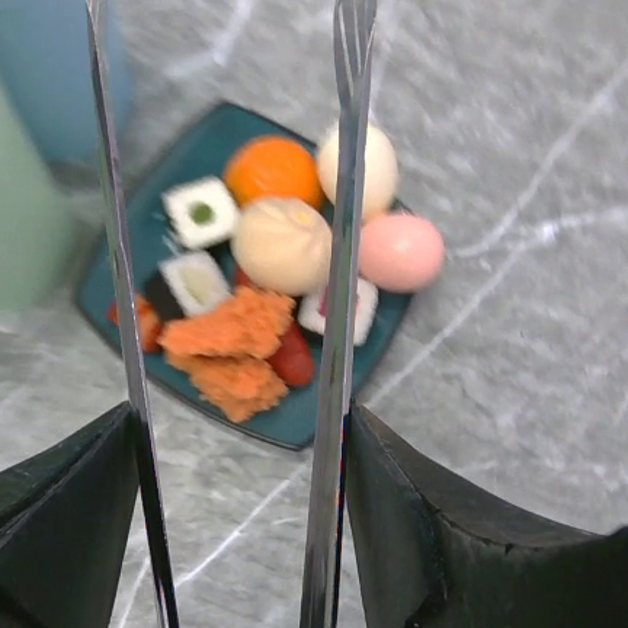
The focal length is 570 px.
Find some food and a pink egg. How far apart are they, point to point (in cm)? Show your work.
Food: at (281, 243), depth: about 30.3 cm
Pink egg: at (400, 246), depth: about 33.1 cm
Gap across the image: about 7.0 cm
Depth gap = 33.1 - 30.3 = 2.8 cm
Total distance = sqrt(gap across the image^2 + depth gap^2) = sqrt(7.0^2 + 2.8^2) = 7.5 cm
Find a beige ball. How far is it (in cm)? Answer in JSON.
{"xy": [381, 166], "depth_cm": 33.6}
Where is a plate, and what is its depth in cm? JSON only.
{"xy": [199, 153], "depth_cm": 36.6}
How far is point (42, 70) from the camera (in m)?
0.296
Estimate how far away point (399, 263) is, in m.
0.332
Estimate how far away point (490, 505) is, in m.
0.084
